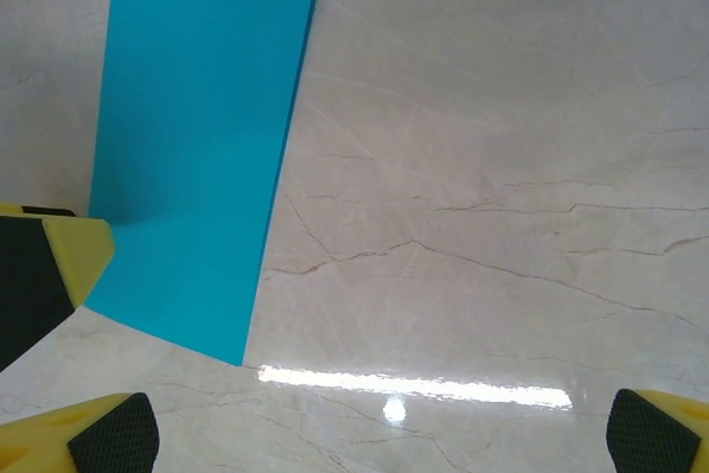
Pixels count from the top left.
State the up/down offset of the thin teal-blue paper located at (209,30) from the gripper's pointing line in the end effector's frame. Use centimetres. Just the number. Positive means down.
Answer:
-6.6
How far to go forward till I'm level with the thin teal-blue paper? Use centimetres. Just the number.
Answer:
14.6
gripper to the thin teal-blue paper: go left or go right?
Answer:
left
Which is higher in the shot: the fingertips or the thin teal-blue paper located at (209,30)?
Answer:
the thin teal-blue paper located at (209,30)
